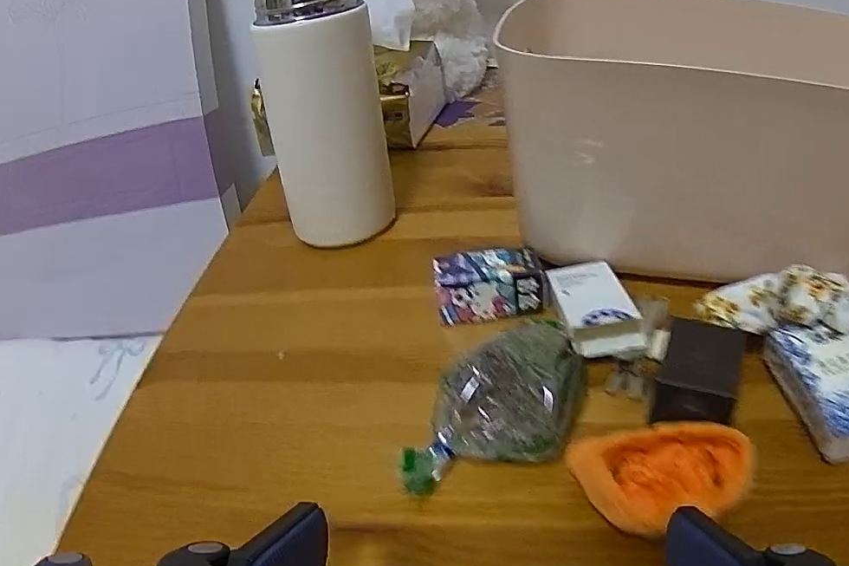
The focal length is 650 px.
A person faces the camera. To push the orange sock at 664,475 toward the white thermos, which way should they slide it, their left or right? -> Right
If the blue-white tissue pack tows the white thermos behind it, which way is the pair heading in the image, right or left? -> Right
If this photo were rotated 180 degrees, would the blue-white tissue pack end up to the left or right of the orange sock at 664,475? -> Left
